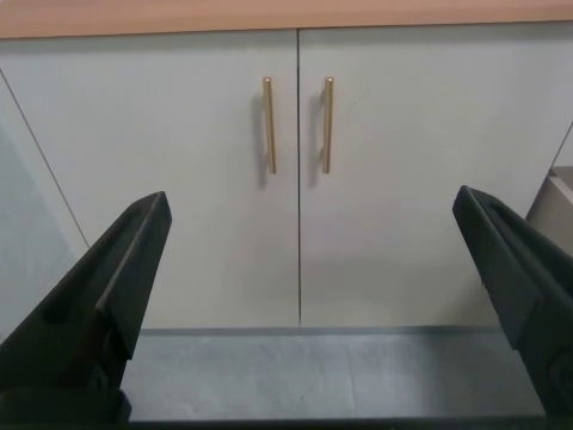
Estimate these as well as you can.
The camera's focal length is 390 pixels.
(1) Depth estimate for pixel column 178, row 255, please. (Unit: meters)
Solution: 0.774 meters
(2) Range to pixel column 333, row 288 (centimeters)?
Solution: 85.5 centimeters
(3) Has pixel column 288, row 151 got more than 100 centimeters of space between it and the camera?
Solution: no
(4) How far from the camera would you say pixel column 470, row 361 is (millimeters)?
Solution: 997 millimeters
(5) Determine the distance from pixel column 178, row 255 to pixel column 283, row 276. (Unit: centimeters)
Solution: 22.0 centimeters
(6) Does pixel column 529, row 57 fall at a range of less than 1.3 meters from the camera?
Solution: yes
